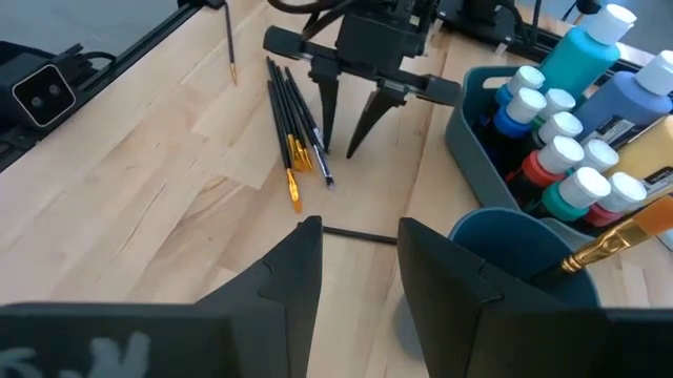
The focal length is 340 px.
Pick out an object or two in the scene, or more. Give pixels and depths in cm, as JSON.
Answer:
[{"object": "orange-handled brush", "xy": [620, 231], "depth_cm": 16.5}]

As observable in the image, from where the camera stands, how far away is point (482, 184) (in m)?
0.334

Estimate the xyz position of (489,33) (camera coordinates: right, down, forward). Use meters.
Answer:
(0.238, -0.242, 0.515)

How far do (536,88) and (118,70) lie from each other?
423 mm

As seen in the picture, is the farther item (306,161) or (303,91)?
(303,91)

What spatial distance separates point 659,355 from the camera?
0.034m

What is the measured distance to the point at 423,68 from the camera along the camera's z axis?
0.466m

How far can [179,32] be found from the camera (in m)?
0.412

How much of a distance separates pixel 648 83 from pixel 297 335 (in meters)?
0.340

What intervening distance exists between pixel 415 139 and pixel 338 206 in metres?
0.135

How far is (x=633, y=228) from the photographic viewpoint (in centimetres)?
16.2

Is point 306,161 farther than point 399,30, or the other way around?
point 306,161

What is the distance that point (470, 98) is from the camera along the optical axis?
0.367 m

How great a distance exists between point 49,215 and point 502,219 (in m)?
0.329

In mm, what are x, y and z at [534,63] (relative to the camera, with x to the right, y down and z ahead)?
(315, -200, 528)

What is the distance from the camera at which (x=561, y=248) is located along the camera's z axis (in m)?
0.192

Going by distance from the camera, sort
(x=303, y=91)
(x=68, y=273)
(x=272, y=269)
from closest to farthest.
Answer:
(x=272, y=269)
(x=68, y=273)
(x=303, y=91)

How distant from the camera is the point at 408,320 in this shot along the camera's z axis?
273mm
